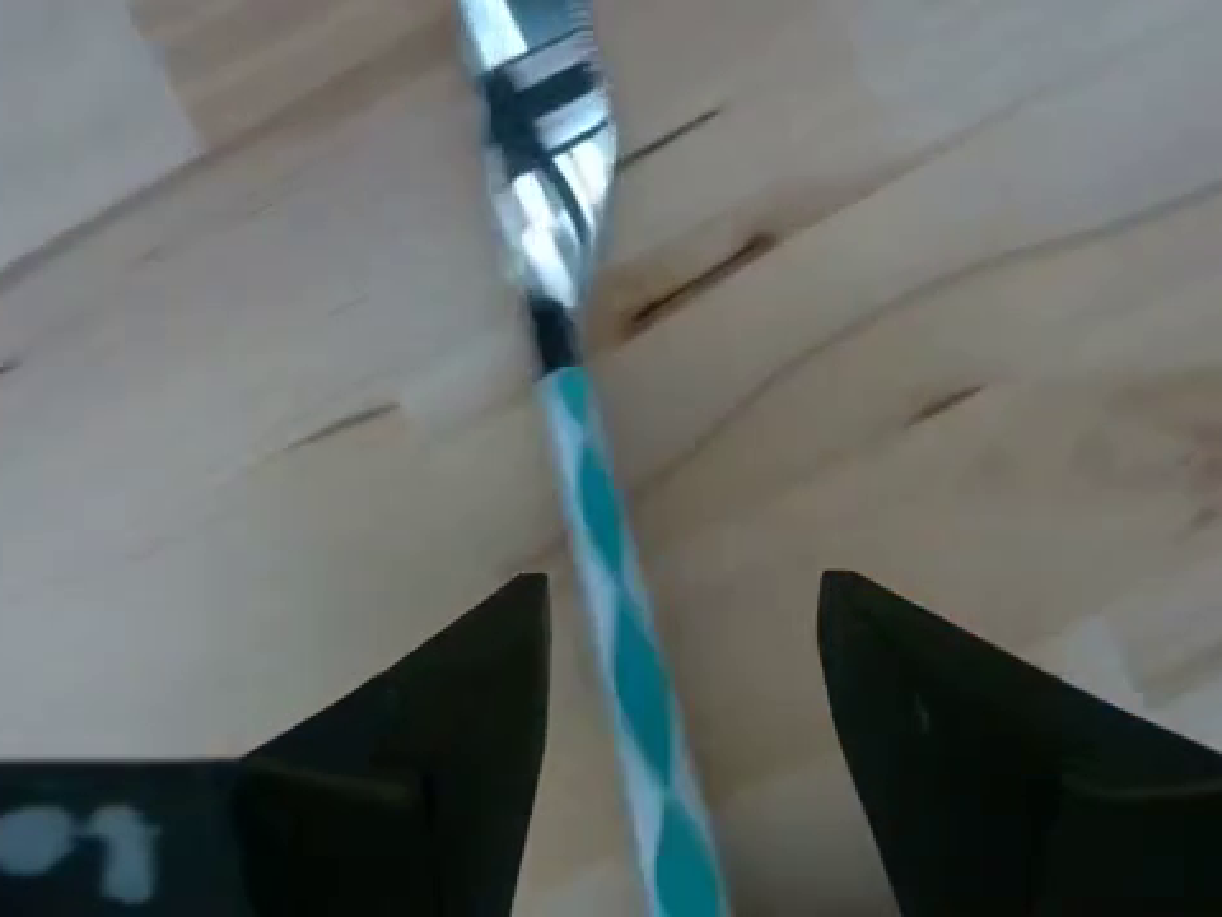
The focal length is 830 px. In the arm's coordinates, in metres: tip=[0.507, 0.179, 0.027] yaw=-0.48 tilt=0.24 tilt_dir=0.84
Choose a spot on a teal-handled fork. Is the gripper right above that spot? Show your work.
Teal-handled fork: at (530, 49)
Spot straight below the gripper: (674, 569)
Gap right in the picture: about -0.021 m
Gap up in the picture: about 0.078 m
Picture right, in the arm's axes = (cos(yaw), sin(yaw)) = (cos(-0.48), sin(-0.48)) = (0.887, -0.462)
Picture up, in the arm's axes = (-sin(yaw), cos(yaw)) = (0.462, 0.887)
Move = gap right * picture right + gap up * picture up = -0.021 * (0.887, -0.462) + 0.078 * (0.462, 0.887) = (0.017, 0.079) m
New position = tip + move = (0.507, 0.179) + (0.017, 0.079) = (0.524, 0.258) m
Distance to move = sqrt(0.017^2 + 0.079^2) = 0.081 m
Lined up (within 0.02 m)? 0.081 >= 0.02, so no
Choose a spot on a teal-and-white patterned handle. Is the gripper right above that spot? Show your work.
Teal-and-white patterned handle: at (668, 798)
Spot straight below the gripper: (674, 569)
Gap right in the picture: about -0.002 m
Gap up in the picture: about -0.036 m
Picture right, in the arm's axes = (cos(yaw), sin(yaw)) = (cos(-0.48), sin(-0.48)) = (0.887, -0.462)
Picture up, in the arm's axes = (-sin(yaw), cos(yaw)) = (0.462, 0.887)
Move = gap right * picture right + gap up * picture up = -0.002 * (0.887, -0.462) + (-0.036) * (0.462, 0.887) = (-0.018, -0.031) m
New position = tip + move = (0.507, 0.179) + (-0.018, -0.031) = (0.489, 0.148) m
Distance to move = sqrt((-0.018)^2 + (-0.031)^2) = 0.036 m
Lined up (within 0.02 m)? 0.036 >= 0.02, so no
